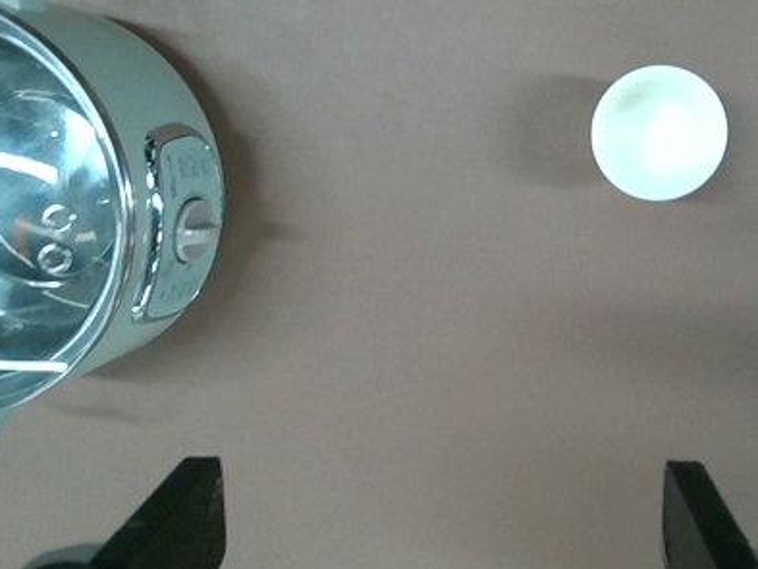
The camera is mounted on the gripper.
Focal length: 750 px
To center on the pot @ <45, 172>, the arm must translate left.
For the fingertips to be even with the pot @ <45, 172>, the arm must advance 330 mm.
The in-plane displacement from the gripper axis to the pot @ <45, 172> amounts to 283 mm left and 64 mm up.
